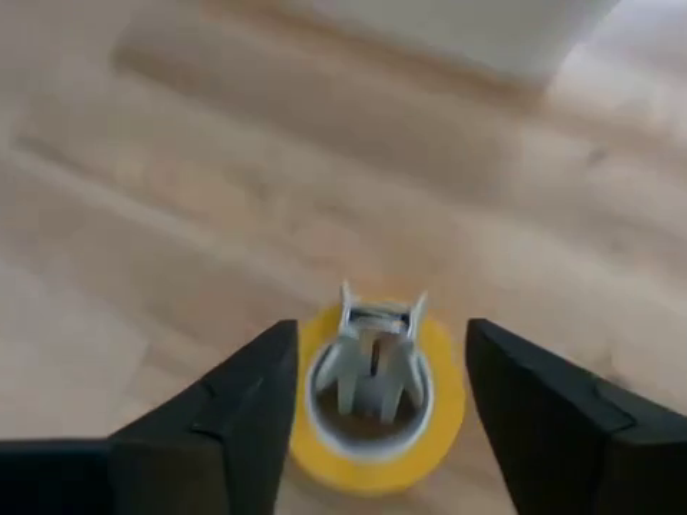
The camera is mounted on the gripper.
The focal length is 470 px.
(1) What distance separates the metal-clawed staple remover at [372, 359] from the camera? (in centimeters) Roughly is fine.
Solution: Approximately 15 centimetres
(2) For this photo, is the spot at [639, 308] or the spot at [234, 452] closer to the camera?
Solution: The spot at [234, 452]
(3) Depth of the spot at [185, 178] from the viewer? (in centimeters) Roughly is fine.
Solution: Approximately 19 centimetres
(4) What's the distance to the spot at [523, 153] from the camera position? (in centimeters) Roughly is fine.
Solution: Approximately 19 centimetres
